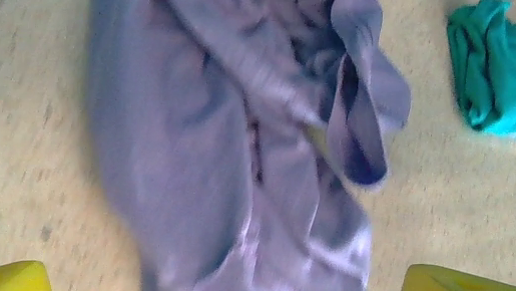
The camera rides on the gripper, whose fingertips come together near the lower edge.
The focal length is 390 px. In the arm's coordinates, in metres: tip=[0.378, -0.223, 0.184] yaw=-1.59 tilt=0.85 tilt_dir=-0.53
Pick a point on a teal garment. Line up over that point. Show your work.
Teal garment: at (494, 50)
Where the gripper would land: (93, 253)
Error right in the image ≈ 0.385 m
Error up in the image ≈ 0.203 m
Image right, in the arm's axes = (cos(yaw), sin(yaw)) = (cos(-1.59), sin(-1.59)) = (-0.019, -1.000)
Image up, in the arm's axes = (-sin(yaw), cos(yaw)) = (1.000, -0.019)
Move = error right × image right + error up × image up = 0.385 × (-0.019, -1.000) + 0.203 × (1.000, -0.019) = (0.196, -0.389) m
Goal = tip + move = (0.378, -0.223) + (0.196, -0.389) = (0.574, -0.612) m
Distance to move = √(0.196² + (-0.389)²) = 0.436 m
Already lined up (within 0.02 m)? 0.436 ≥ 0.02, so no
